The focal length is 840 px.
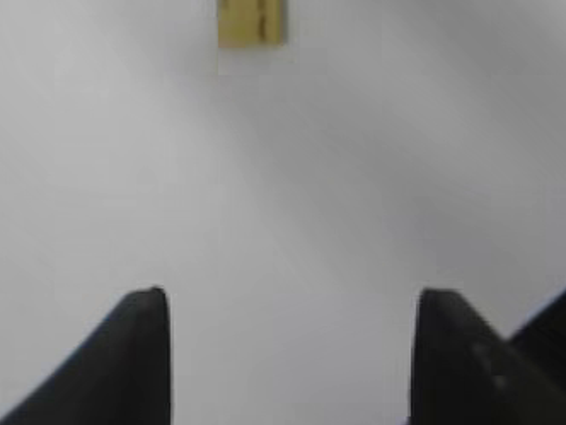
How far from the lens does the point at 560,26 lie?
0.918ft

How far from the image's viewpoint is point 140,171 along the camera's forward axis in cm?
29.2

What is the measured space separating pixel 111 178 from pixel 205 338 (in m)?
0.069

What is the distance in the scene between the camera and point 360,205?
0.977ft

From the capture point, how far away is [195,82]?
0.283 meters

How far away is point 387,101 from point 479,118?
3.3cm

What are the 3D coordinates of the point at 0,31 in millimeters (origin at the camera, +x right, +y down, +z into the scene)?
(-95, -61, 277)

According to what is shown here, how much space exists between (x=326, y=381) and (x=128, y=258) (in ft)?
0.283

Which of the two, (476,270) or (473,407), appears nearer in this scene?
(473,407)

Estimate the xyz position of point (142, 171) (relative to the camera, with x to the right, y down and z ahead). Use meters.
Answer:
(-0.049, -0.014, 0.292)

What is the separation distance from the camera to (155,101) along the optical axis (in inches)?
11.22

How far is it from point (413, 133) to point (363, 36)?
3.8cm

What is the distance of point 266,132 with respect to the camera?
0.289 metres

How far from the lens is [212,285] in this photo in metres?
0.306

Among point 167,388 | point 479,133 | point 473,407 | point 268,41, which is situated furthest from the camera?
point 479,133

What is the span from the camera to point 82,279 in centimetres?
30.4

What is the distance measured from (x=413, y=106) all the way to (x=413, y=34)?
25mm

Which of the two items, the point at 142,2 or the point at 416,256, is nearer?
the point at 142,2

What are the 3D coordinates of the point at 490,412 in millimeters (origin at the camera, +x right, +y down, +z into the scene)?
(21, 20, 88)

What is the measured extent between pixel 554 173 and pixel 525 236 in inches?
0.98

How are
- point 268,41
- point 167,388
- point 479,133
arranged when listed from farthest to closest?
1. point 479,133
2. point 268,41
3. point 167,388

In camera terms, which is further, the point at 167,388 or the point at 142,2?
the point at 142,2

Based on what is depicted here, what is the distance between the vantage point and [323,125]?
0.947 ft
